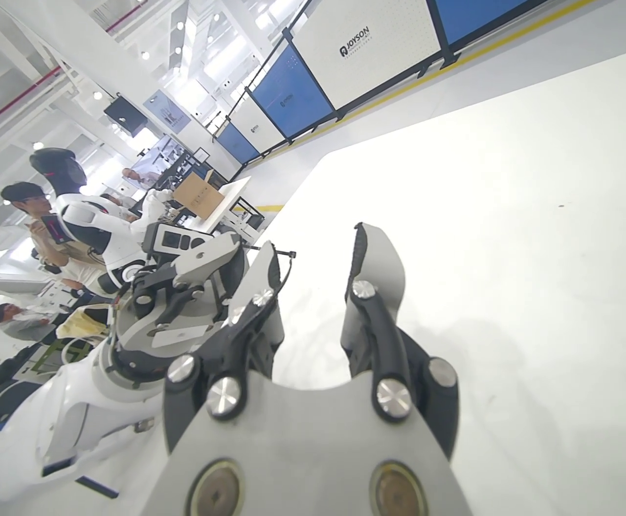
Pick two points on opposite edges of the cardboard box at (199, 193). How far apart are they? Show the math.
Actual size ≈ 21.7 cm
Opposite edges: (188, 208), (207, 183)
Apparent size = √((207 - 188)² + (208 - 183)²) = 31 px
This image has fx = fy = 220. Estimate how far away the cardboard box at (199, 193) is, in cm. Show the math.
Distance from the camera = focal length · actual size / apparent size = 220 · 21.7 / 31 = 154.0 cm
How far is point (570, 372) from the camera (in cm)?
14.1
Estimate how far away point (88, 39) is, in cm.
267.6
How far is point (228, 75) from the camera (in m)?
4.41
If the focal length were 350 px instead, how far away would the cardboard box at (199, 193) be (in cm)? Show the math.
Distance from the camera = focal length · actual size / apparent size = 350 · 21.7 / 31 = 245.0 cm
